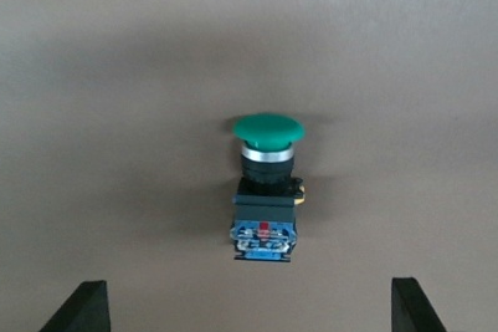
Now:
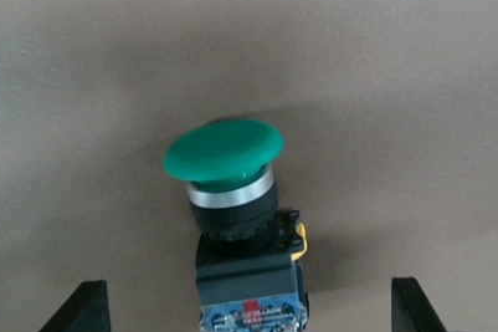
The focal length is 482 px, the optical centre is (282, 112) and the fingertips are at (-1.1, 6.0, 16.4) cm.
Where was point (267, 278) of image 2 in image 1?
[277, 211]
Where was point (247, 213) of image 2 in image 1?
[275, 168]
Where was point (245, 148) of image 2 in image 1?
[282, 130]
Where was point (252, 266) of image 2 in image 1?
[270, 202]
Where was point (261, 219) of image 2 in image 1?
[282, 174]
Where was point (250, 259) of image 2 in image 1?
[270, 197]
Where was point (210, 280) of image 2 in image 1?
[243, 204]
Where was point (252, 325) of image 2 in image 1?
[262, 238]
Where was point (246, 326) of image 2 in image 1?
[258, 238]
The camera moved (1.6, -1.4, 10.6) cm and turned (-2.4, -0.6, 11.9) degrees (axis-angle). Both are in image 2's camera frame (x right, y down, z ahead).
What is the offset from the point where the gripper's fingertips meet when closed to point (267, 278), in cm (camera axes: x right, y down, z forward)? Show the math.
In image 1: (277, 211)
Lens distortion: small
Without the rotation = (277, 211) rotated by (2.4, 0.6, -11.9) degrees = (300, 189)
Parallax in y = 189 − 278 = -89 px
Pixels from centre = 189 − 112 = 77 px
Depth = (focal length × move down − pixels from centre × move ahead) / parallax = (482 × (-1.4) − 77 × 10.6) / (-89) = (-674.8 − 816.2) / (-89) = -1491 / (-89) = 16.8 cm
Right of the camera = (x − centre x) × depth / focal length = (267 − 282) × 16.8 / 482 = -0.5 cm
Down from the camera = (y − centre y) × depth / focal length = (278 − 112) × 16.8 / 482 = 5.8 cm
From the fingertips = (right, down, depth) − fingertips = (-0.5, 5.8, 16.8) − (-1.1, 6.0, 16.4) = (0.6, -0.2, 0.4) cm
Between the fingers? yes
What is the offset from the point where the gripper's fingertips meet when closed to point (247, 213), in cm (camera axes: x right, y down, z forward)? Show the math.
In image 1: (275, 168)
Lens distortion: small
Without the rotation = (275, 168) rotated by (2.4, 0.6, -11.9) degrees = (290, 147)
Parallax in y = 147 − 213 = -66 px
Pixels from centre = 147 − 112 = 35 px
Depth = (focal length × move down − pixels from centre × move ahead) / parallax = (482 × (-1.4) − 35 × 10.6) / (-66) = (-674.8 − 371) / (-66) = -1045.8 / (-66) = 15.8 cm
Right of the camera = (x − centre x) × depth / focal length = (247 − 282) × 15.8 / 482 = -1.1 cm
Down from the camera = (y − centre y) × depth / focal length = (213 − 112) × 15.8 / 482 = 3.3 cm
From the fingertips = (right, down, depth) − fingertips = (-1.1, 3.3, 15.8) − (-1.1, 6.0, 16.4) = (0.0, -2.7, -0.6) cm
Between the fingers? no
